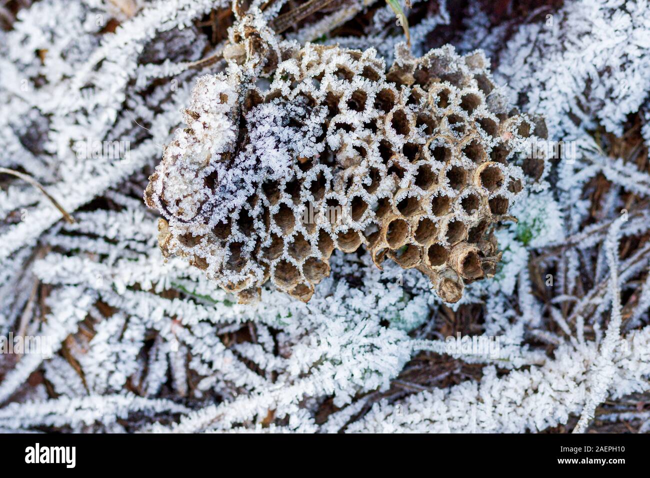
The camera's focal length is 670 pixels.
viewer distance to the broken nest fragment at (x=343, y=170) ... 0.12 m
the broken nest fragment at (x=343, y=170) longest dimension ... 0.07 m
